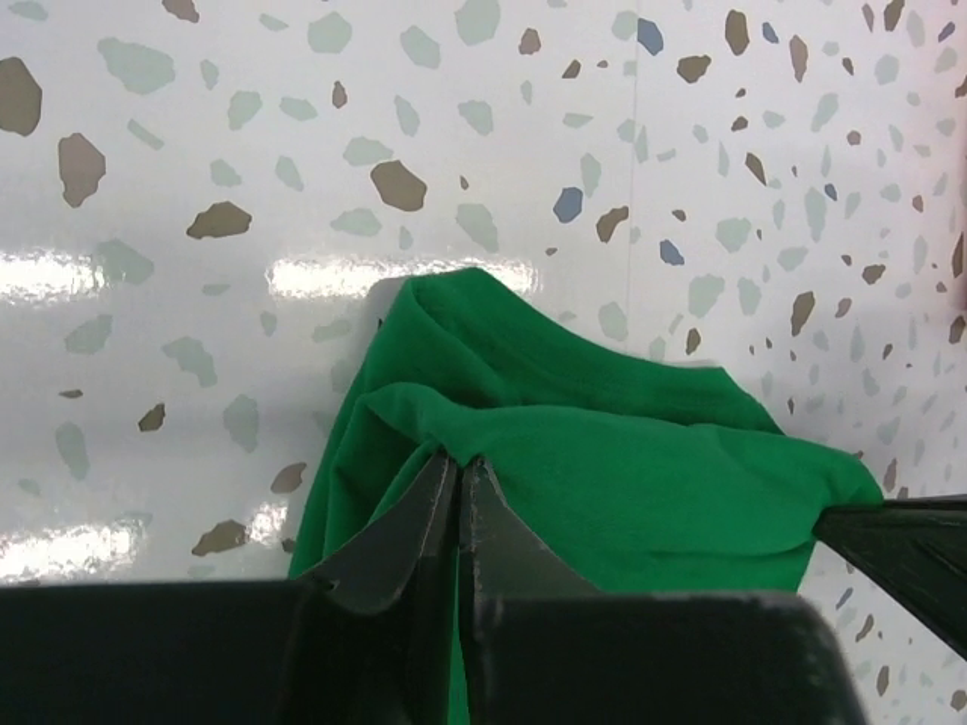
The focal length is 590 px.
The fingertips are 79mm off the table.
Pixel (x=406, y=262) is 0mm above the table.
